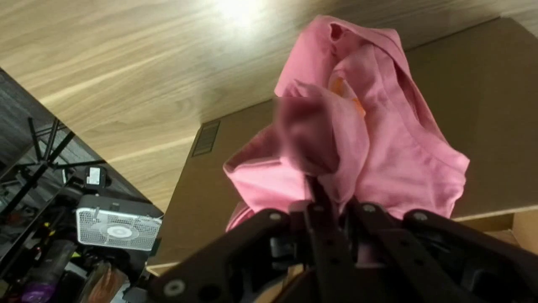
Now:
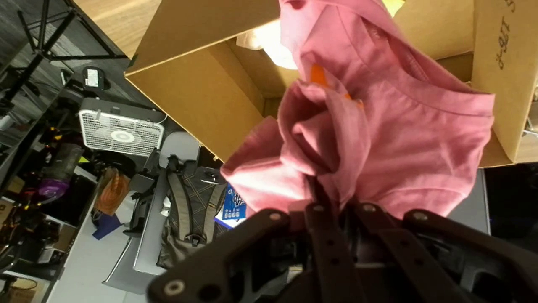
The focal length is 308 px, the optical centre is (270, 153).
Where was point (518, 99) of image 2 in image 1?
out of view
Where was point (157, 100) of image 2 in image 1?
hidden
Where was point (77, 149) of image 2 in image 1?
[70, 245]
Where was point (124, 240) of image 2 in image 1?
out of view
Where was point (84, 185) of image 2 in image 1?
[72, 283]
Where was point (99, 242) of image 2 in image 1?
out of view
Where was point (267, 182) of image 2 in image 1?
moved
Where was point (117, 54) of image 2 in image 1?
hidden
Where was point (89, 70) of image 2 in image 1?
[91, 169]
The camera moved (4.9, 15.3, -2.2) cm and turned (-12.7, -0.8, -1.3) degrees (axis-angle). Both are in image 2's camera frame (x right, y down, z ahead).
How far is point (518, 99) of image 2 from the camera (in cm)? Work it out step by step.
Same point in image 1: out of view, so can't triangulate
Depth ≈ 38.2 cm
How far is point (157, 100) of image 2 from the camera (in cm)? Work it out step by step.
Same point in image 1: hidden, so can't triangulate
Depth ≈ 45.5 cm
